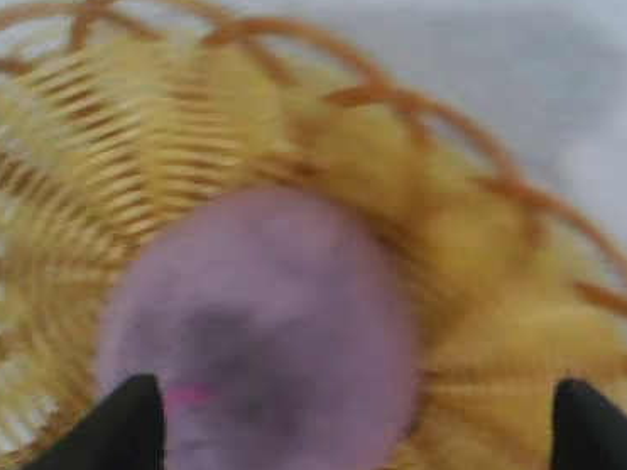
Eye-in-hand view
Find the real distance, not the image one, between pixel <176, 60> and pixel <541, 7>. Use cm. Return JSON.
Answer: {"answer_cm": 7.9}
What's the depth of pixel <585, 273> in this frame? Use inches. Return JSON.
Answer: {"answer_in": 7.1}
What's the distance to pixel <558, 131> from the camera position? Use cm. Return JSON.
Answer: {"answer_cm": 18.1}
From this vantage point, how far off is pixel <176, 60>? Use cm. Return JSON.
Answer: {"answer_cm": 19.0}
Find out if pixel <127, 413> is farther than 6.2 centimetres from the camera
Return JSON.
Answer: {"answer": true}
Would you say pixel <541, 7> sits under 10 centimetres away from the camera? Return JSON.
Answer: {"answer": false}
